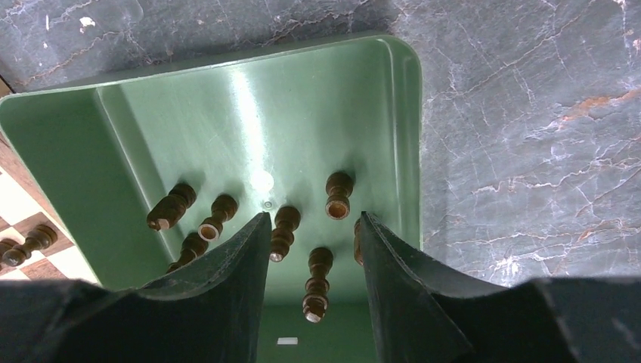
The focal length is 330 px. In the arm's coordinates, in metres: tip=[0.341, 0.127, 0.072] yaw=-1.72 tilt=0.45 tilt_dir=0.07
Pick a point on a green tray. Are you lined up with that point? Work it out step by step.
Green tray: pixel (243, 124)
Where the gripper would land: (325, 168)
Gap right in the image ≈ -0.050 m
Gap up in the image ≈ 0.028 m
Image right, in the arm's axes = (cos(yaw), sin(yaw)) = (cos(-1.72), sin(-1.72)) = (-0.149, -0.989)
Image up, in the arm's axes = (-sin(yaw), cos(yaw)) = (0.989, -0.149)
Move = gap right × image right + gap up × image up = -0.050 × (-0.149, -0.989) + 0.028 × (0.989, -0.149) = (0.035, 0.045) m
Target = tip + move = (0.341, 0.127) + (0.035, 0.045) = (0.376, 0.172) m
Length of the move = √(0.035² + 0.045²) = 0.057 m
Lined up (within 0.02 m)? 0.057 ≥ 0.02, so no
